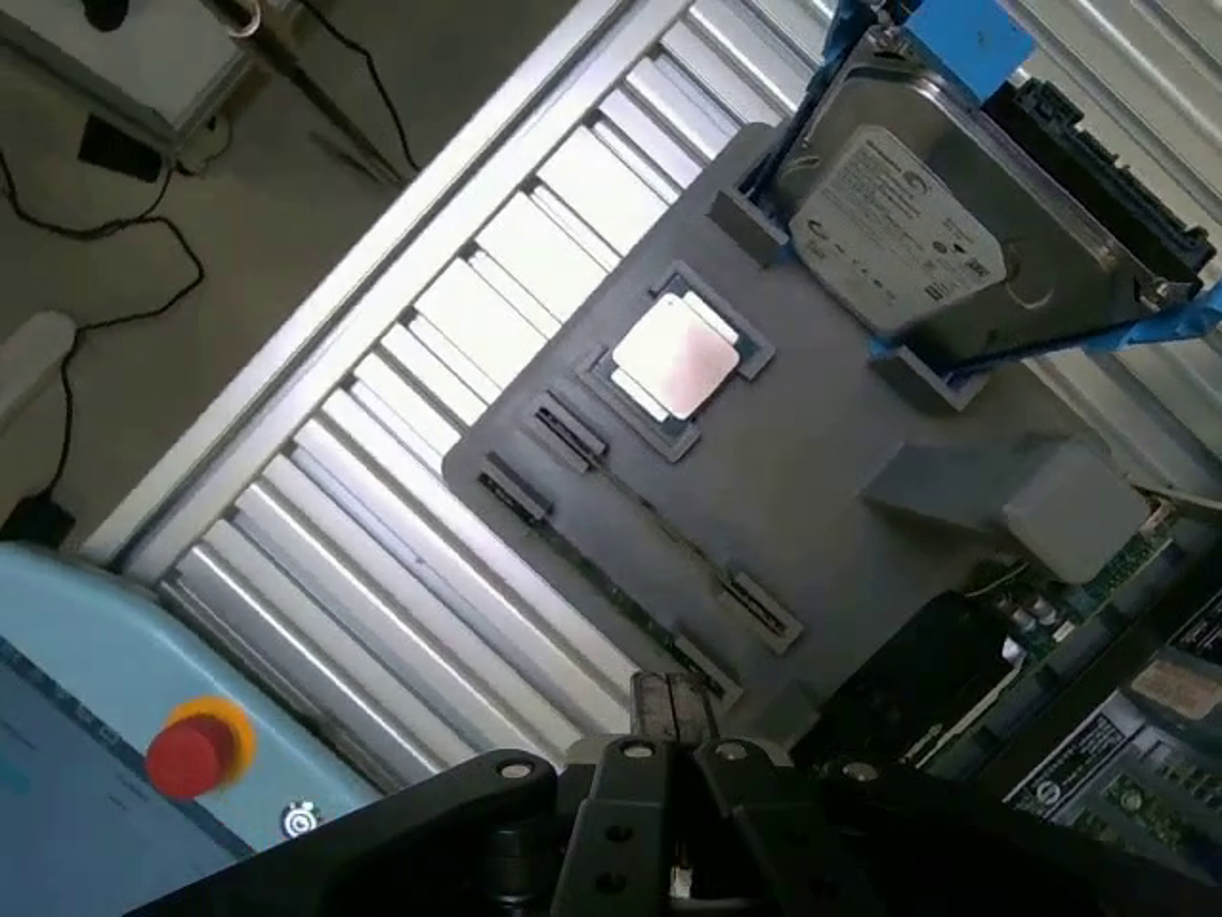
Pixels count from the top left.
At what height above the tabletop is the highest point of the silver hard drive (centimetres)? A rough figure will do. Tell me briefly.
It reaches 16 cm.
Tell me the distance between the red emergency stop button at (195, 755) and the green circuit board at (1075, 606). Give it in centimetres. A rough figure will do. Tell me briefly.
It's about 32 cm.
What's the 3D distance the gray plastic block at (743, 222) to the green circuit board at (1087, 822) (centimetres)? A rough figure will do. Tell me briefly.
Somewhere around 28 cm.
